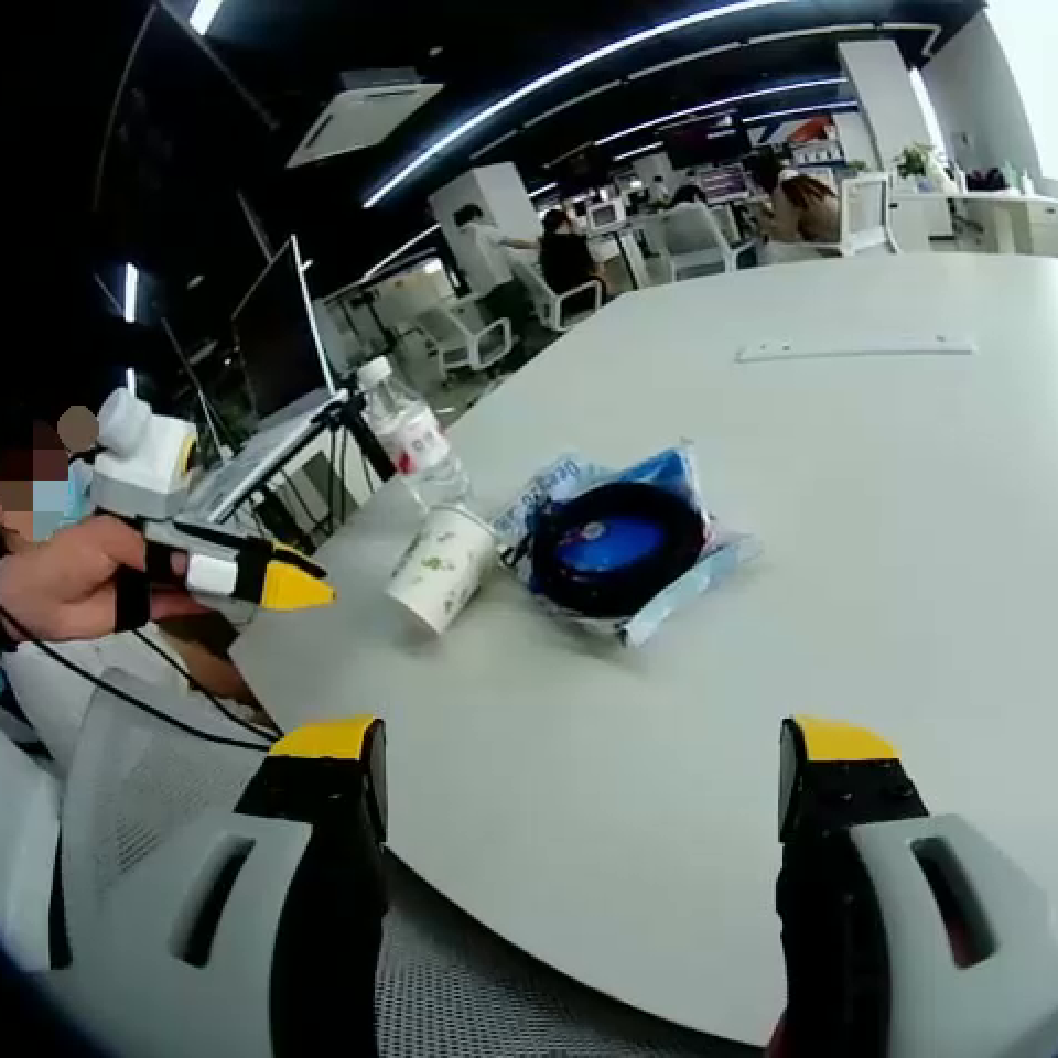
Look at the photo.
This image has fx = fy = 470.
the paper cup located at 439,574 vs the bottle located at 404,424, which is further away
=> bottle
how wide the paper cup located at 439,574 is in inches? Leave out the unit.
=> 2.1
